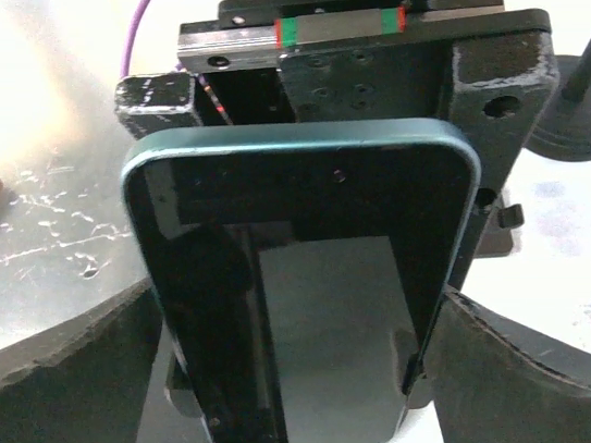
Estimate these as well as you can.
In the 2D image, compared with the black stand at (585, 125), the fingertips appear lower.
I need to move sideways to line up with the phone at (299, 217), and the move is 0.3 cm right.
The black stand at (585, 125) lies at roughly 40.0 cm from the camera.
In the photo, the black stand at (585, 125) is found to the right of the gripper.
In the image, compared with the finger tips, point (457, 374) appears lower.
